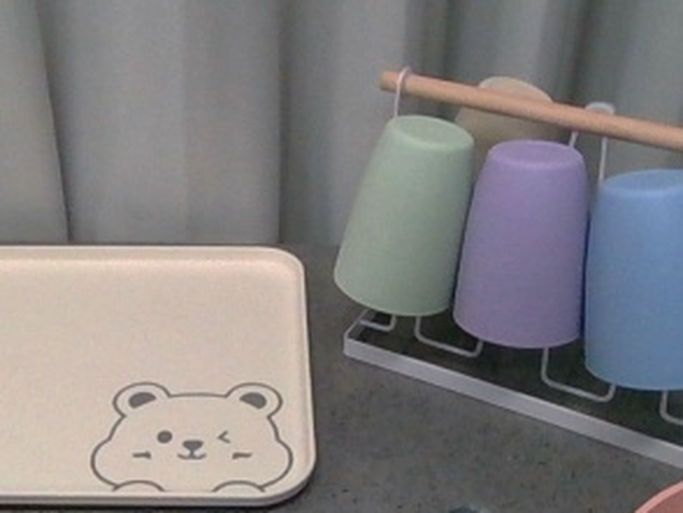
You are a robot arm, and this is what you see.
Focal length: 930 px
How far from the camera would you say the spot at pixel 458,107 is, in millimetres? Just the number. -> 599
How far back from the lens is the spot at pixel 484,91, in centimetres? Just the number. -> 58.1
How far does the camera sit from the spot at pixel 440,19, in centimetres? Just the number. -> 72.4
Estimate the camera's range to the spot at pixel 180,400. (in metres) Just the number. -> 0.583
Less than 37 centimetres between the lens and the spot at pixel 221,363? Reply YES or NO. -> NO.
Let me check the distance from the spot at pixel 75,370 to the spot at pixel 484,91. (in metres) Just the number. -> 0.320
